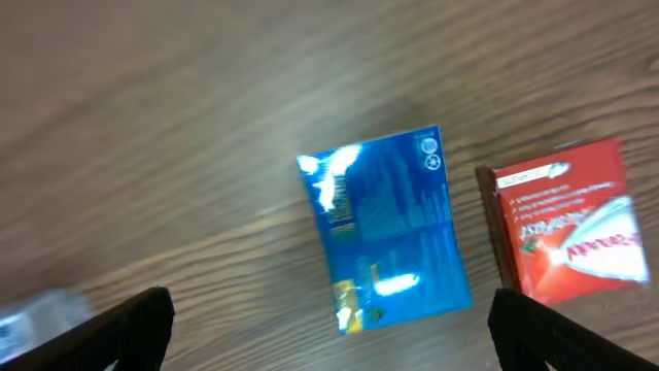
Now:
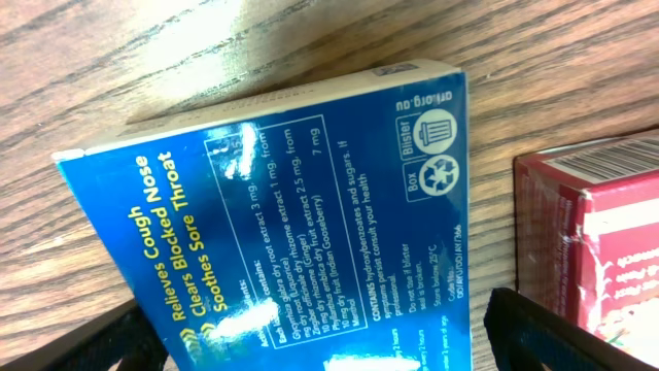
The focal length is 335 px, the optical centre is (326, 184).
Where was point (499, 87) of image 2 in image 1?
[462, 137]
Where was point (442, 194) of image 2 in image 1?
[434, 169]
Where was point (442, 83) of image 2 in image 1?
[430, 129]
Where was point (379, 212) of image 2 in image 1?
[410, 177]
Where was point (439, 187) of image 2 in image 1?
[433, 166]
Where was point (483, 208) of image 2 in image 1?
[464, 194]
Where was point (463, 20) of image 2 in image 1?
[441, 111]
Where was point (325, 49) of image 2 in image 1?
[386, 125]
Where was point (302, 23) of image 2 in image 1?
[376, 115]
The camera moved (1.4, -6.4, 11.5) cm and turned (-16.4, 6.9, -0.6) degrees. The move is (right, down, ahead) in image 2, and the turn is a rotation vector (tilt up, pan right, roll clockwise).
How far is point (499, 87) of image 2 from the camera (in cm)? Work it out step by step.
In image 1: (462, 137)
Lens distortion: small
With the camera's turn undone = (462, 137) rotated by (16.4, -6.9, 0.6) degrees = (427, 38)
Parallax in x = 427 − 499 = -72 px
Pixels from centre = 427 − 326 = 101 px
Depth = (focal length × move right − pixels from centre × move ahead) / parallax = (335 × 1.4 − 101 × 11.5) / (-72) = (469 − 1161.5) / (-72) = -692.5 / (-72) = 9.6 cm
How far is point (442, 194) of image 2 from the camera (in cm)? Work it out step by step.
In image 1: (434, 169)
Lens distortion: small
With the camera's turn undone = (434, 169) rotated by (16.4, -6.9, 0.6) degrees = (396, 72)
Parallax in y = 72 − 194 = -122 px
Pixels from centre = 72 − 184 = -112 px
Depth = (focal length × move down − pixels from centre × move ahead) / parallax = (335 × (-6.4) − (-112) × 11.5) / (-122) = (-2144 − (-1288)) / (-122) = -856 / (-122) = 7.0 cm
